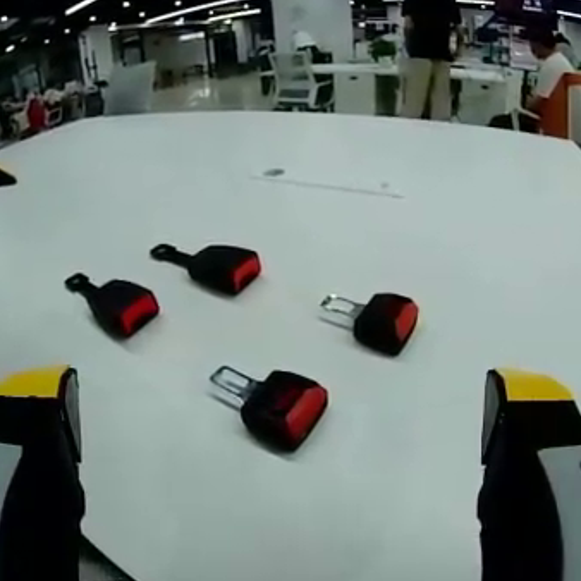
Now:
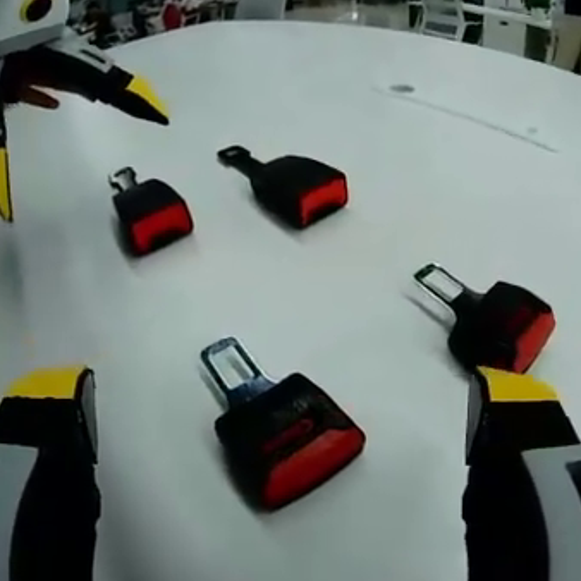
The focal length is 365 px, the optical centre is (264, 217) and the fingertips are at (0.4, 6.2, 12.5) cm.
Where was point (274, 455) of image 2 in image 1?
[284, 412]
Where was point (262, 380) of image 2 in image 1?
[254, 382]
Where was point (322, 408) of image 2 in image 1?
[300, 380]
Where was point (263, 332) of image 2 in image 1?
[238, 361]
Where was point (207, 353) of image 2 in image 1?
[213, 378]
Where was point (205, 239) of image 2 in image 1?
[169, 316]
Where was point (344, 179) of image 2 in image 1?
[256, 255]
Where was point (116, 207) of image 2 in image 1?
[90, 306]
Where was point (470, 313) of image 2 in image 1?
[361, 317]
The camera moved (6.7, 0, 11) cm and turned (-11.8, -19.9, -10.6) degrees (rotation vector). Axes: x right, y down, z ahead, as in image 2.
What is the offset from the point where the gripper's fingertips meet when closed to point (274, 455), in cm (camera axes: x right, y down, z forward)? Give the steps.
Match in image 1: (284, 412)
Lens distortion: large, but it mostly cancels out here
Without the rotation = (284, 412) rotated by (11.8, 19.9, 10.6) degrees = (381, 344)
Shift in y = 344 - 455 = -111 px
Pixels from centre = 344 - 217 = 127 px
Depth = (focal length * move down - pixels from centre * move ahead) / shift = (365 * 0 - 127 * 11) / (-111) = (0 - 1397) / (-111) = -1397 / (-111) = 12.6 cm
Right of the camera ≈ 0.4 cm
Down from the camera ≈ 9.7 cm
Offset = (right, down, depth) - fingertips = (0.4, 9.7, 12.6) - (0.4, 6.2, 12.5) = (0.0, 3.5, 0.1) cm
If I closed now, would that point be between the fingertips? no
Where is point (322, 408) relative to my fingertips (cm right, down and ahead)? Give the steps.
Match in image 1: (300, 380)
Lens distortion: large, but it mostly cancels out here
Without the rotation = (300, 380) rotated by (11.8, 19.9, 10.6) degrees = (404, 321)
Shift in y = 321 - 408 = -87 px
Pixels from centre = 321 - 217 = 104 px
Depth = (focal length * move down - pixels from centre * move ahead) / shift = (365 * 0 - 104 * 11) / (-87) = (0 - 1144) / (-87) = -1144 / (-87) = 13.1 cm
Right of the camera ≈ 2.3 cm
Down from the camera ≈ 7.7 cm
Offset = (right, down, depth) - fingertips = (2.3, 7.7, 13.1) - (0.4, 6.2, 12.5) = (1.9, 1.5, 0.6) cm
If I closed now, would that point be between the fingertips? maybe
